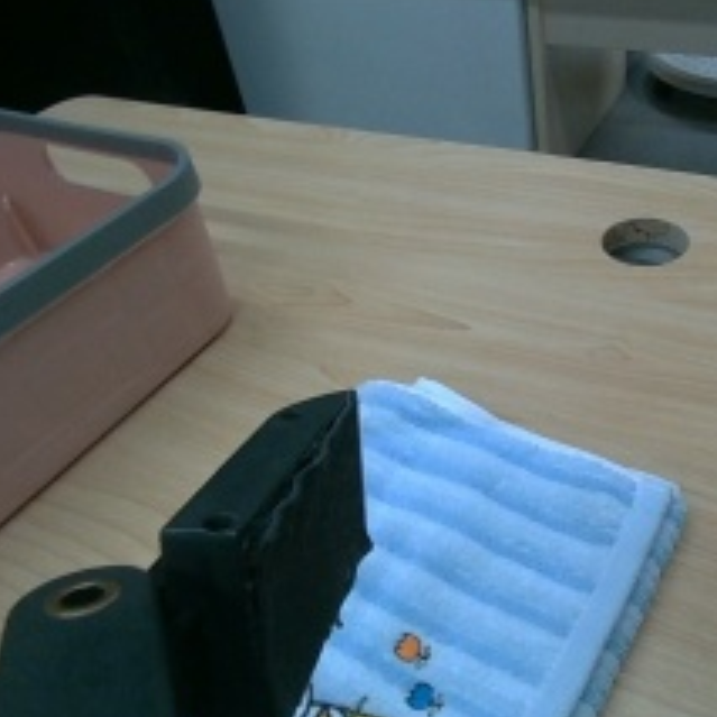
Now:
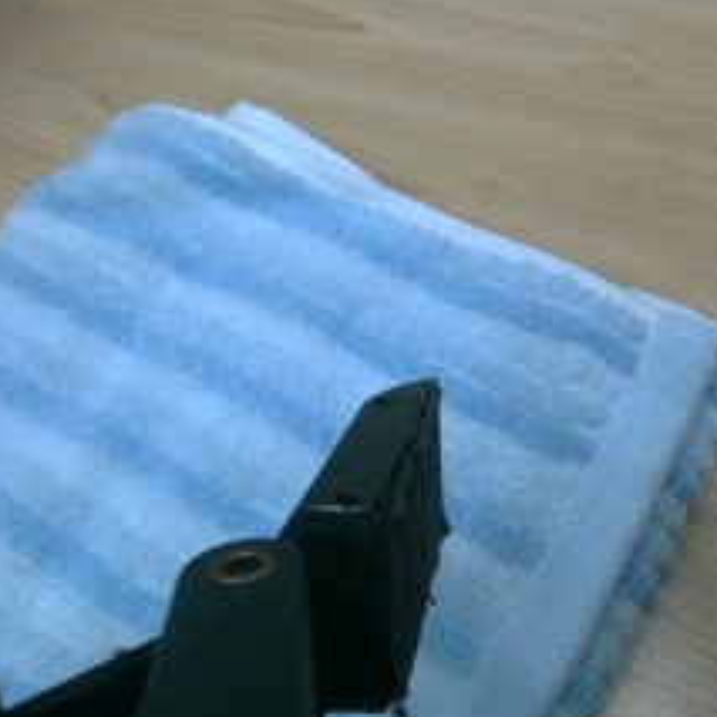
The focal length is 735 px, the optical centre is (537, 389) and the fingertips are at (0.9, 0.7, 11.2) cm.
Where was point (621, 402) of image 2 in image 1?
[626, 518]
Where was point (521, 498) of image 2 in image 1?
[583, 564]
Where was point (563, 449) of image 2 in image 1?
[601, 540]
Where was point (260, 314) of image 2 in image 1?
[448, 483]
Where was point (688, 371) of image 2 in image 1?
[657, 504]
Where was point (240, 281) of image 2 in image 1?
[436, 468]
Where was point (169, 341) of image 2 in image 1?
[405, 498]
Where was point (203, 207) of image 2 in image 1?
[412, 432]
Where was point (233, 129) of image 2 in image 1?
[425, 393]
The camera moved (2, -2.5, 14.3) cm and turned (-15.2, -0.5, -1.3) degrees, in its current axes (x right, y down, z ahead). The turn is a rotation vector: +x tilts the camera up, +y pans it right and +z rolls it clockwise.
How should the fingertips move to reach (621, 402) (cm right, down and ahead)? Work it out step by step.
In image 1: (626, 518)
Lens distortion: small
With the camera's turn undone = (626, 518) rotated by (15.2, 0.5, 1.3) degrees = (631, 324)
Disparity in y = 324 - 402 = -78 px
Pixels from centre = 324 - 389 = -65 px
Depth = (focal length * move down - pixels from centre * move ahead) / disparity = (735 * (-2.5) - (-65) * 14.3) / (-78) = (-1837.5 - (-929.5)) / (-78) = -908 / (-78) = 11.6 cm
Right of the camera = (x - centre x) * depth / focal length = (621 - 537) * 11.6 / 735 = 1.3 cm
Down from the camera = (y - centre y) * depth / focal length = (402 - 389) * 11.6 / 735 = 0.2 cm
From the fingertips = (right, down, depth) - fingertips = (1.3, 0.2, 11.6) - (0.9, 0.7, 11.2) = (0.4, -0.5, 0.4) cm
Would the fingertips close on that exact spot? maybe
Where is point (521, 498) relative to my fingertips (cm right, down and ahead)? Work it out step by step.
In image 1: (583, 564)
Lens distortion: small
With the camera's turn undone = (583, 564) rotated by (15.2, 0.5, 1.3) degrees = (586, 367)
Disparity in y = 367 - 498 = -131 px
Pixels from centre = 367 - 389 = -22 px
Depth = (focal length * move down - pixels from centre * move ahead) / disparity = (735 * (-2.5) - (-22) * 14.3) / (-131) = (-1837.5 - (-314.6)) / (-131) = -1522.9 / (-131) = 11.6 cm
Right of the camera = (x - centre x) * depth / focal length = (521 - 537) * 11.6 / 735 = -0.3 cm
Down from the camera = (y - centre y) * depth / focal length = (498 - 389) * 11.6 / 735 = 1.7 cm
From the fingertips = (right, down, depth) - fingertips = (-0.3, 1.7, 11.6) - (0.9, 0.7, 11.2) = (-1.2, 1.0, 0.4) cm
Would the fingertips close on that exact spot? maybe
